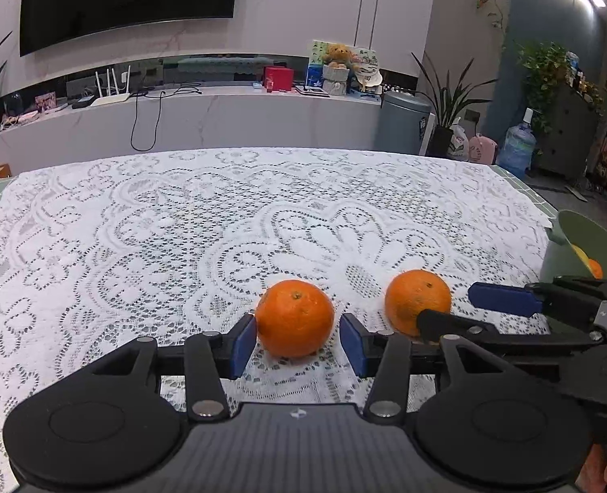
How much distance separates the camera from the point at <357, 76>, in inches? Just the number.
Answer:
59.7
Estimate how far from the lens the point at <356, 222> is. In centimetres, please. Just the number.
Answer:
30.6
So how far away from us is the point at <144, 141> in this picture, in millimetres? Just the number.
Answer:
1256
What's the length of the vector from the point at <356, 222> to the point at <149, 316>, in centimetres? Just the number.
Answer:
21.4
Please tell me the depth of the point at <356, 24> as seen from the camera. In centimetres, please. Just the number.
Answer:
137.3
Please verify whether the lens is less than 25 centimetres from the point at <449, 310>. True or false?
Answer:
True.
